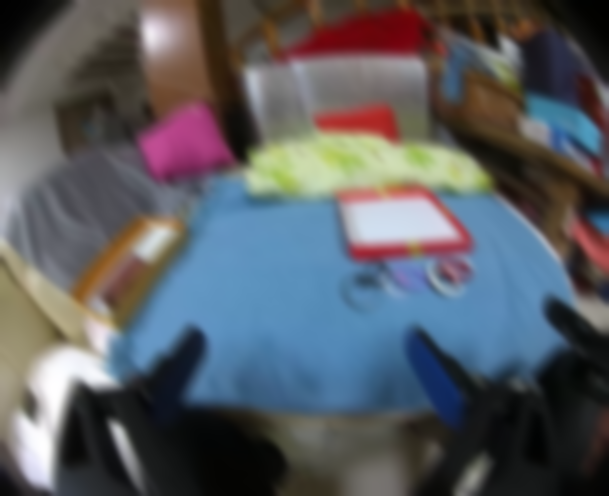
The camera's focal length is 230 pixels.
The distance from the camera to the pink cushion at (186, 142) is 81 cm.
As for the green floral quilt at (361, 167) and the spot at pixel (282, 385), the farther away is the green floral quilt at (361, 167).
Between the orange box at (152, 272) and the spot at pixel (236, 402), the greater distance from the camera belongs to the orange box at (152, 272).
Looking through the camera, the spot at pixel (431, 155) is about 61 cm away.
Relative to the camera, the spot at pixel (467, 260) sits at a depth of 38 cm.
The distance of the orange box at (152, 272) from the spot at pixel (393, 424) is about 76 cm.
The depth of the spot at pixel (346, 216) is 57 cm.
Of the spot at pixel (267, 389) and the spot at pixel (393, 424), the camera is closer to the spot at pixel (267, 389).
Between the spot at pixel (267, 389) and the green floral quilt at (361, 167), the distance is 60 cm.
